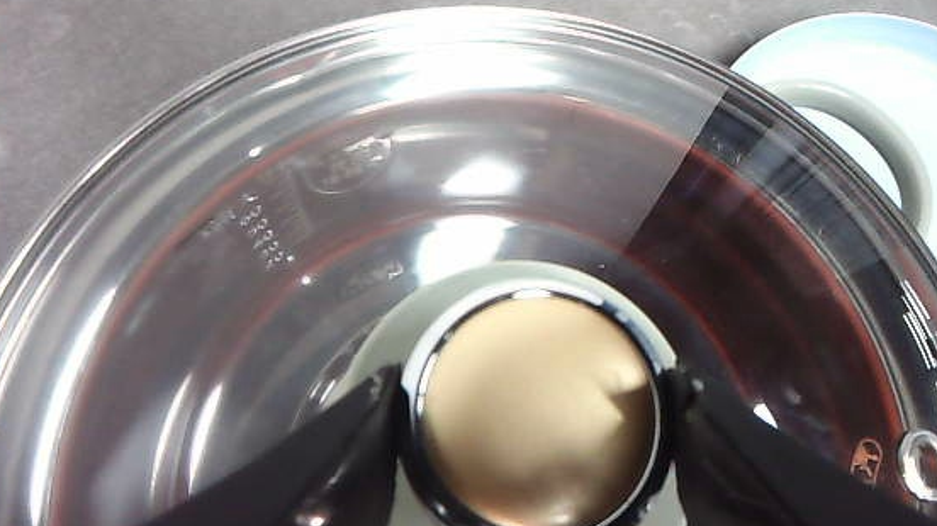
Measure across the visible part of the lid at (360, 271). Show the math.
Actual size ≈ 22.0 cm
Opposite edges: (6, 276), (934, 265)
Size in pixels = √((934 - 6)² + (276 - 265)²) = 928 px
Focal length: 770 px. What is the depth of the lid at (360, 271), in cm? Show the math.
Depth = focal length · actual size / size in pixels = 770 · 22.0 / 928 = 18.3 cm
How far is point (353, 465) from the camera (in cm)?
10.4
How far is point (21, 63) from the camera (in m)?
0.349
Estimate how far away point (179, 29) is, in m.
0.365
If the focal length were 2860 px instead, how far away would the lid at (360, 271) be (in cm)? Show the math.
Depth = focal length · actual size / size in pixels = 2860 · 22.0 / 928 = 67.8 cm
